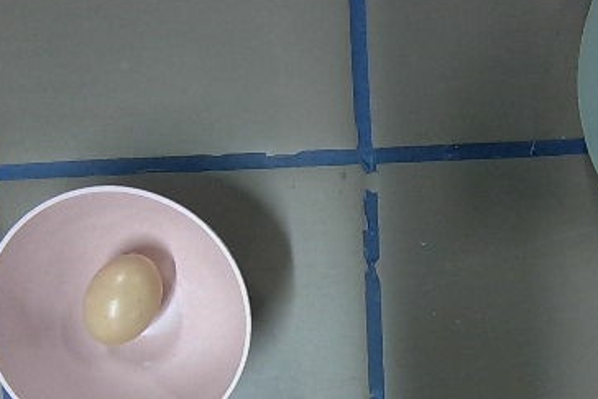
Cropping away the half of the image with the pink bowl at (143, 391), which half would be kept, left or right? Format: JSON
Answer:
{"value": "right"}
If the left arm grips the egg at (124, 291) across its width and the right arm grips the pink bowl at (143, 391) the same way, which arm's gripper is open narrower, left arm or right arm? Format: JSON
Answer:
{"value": "left arm"}
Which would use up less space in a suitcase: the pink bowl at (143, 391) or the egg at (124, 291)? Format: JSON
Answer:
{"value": "the egg"}
